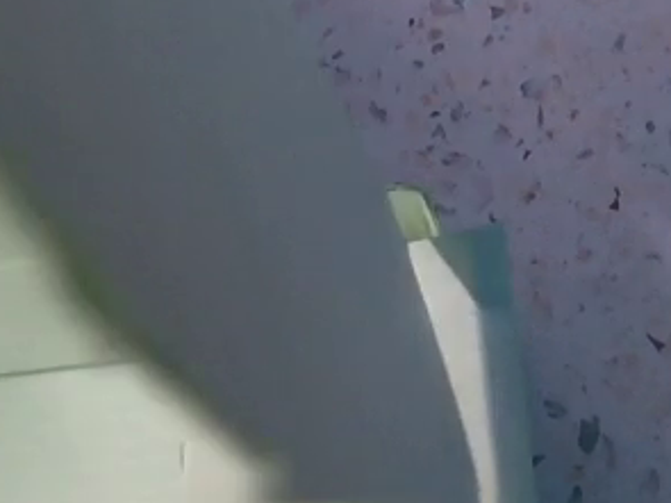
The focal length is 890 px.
> How far are the point at 87,481 and the point at 519,19 from each other in cm? Roughly is fine. Spell it out.
Ten centimetres
> what is distance of the point at 574,142 to the camera
In cm, please. Roughly is fine. Spell it out.
Thirteen centimetres
> Distance of the point at 519,19 from camera < 7.7 centimetres? (Y/N)
N
> Along the viewing direction, how far away is the point at 628,142 in cm? Roughly is fine. Spell it out.
Thirteen centimetres
> The point at 574,142 to the point at 567,460, how far in cm? Roughly is fine. Spell it out.
Five centimetres
> In the actual world, the point at 578,360 is how far from the point at 628,142 in cm? Roughly is fine. Spell it out.
Three centimetres
